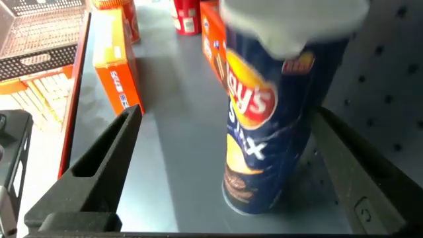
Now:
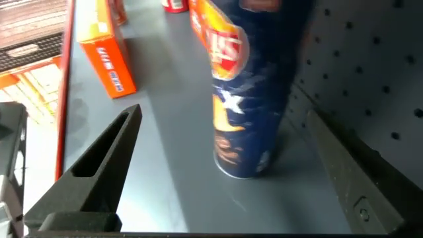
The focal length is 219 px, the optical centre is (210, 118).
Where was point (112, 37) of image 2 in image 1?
[125, 62]
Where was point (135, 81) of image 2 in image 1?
[143, 103]
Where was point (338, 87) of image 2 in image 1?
hidden
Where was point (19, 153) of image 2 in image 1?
[20, 163]
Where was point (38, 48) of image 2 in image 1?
[50, 58]
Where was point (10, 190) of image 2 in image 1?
[7, 201]
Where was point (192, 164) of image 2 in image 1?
[194, 196]
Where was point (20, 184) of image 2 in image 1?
[17, 196]
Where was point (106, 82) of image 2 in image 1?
[115, 105]
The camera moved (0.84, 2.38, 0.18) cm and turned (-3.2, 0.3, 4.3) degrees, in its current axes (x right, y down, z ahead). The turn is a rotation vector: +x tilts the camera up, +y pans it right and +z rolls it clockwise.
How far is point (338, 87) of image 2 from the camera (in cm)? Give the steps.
Same point in image 1: hidden, so can't triangulate
Estimated depth ≈ 19.4 cm
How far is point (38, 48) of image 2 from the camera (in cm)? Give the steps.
Same point in image 1: (50, 58)
Lens distortion: small
With the camera's turn undone = (50, 58) rotated by (3.2, -0.3, -4.3) degrees = (41, 57)
Shift in y = 57 - 48 = 9 px, too small to triangulate
Estimated depth ≈ 61.2 cm
